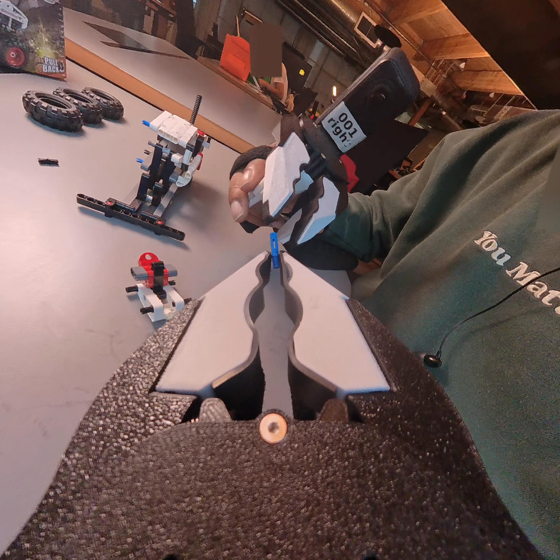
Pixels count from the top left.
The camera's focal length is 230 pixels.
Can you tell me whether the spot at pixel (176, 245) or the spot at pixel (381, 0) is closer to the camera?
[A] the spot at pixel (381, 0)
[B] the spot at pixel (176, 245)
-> [B]
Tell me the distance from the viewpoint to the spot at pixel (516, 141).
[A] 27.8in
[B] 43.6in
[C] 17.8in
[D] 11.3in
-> [D]
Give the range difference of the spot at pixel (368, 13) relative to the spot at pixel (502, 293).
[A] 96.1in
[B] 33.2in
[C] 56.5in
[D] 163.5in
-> [D]
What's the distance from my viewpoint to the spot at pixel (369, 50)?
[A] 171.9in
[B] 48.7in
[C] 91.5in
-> [A]
